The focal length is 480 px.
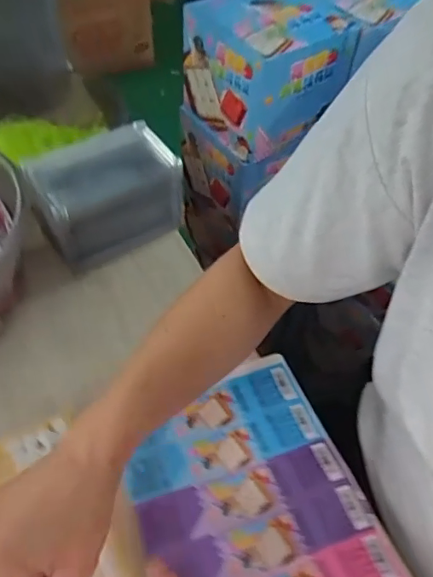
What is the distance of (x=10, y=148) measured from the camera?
645 millimetres

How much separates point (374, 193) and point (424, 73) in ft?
0.188

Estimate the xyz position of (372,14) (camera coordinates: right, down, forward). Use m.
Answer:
(0.191, -0.333, 0.658)

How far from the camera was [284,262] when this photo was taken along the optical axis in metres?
0.326

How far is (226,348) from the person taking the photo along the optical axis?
1.212 ft

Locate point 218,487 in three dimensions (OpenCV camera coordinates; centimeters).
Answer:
(0.2, 16.1, 37.1)

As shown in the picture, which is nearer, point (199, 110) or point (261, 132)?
point (261, 132)

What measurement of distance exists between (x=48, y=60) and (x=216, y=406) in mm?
547

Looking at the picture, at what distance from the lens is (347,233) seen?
301mm

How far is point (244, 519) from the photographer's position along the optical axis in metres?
0.354

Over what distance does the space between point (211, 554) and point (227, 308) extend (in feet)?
0.604

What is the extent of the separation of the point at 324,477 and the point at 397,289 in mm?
174

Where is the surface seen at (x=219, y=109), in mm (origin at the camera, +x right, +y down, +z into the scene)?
(2, -236, 689)

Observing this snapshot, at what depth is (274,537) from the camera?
13.61 inches

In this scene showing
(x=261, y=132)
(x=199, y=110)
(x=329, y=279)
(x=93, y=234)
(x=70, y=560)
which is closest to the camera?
(x=70, y=560)

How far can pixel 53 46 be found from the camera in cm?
68.3

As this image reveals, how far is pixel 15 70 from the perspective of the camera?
0.694 metres

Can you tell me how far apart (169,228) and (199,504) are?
313 millimetres

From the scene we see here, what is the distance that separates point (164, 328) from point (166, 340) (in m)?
0.013

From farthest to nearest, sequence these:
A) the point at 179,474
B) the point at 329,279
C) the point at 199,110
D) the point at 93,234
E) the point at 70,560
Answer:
the point at 199,110 → the point at 93,234 → the point at 179,474 → the point at 329,279 → the point at 70,560

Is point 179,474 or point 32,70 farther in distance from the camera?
point 32,70

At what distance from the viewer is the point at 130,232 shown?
52.0 cm

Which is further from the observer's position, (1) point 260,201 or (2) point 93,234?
(2) point 93,234
